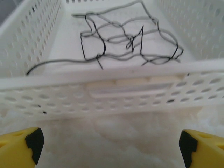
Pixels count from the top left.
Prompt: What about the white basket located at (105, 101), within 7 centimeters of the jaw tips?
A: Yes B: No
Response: A

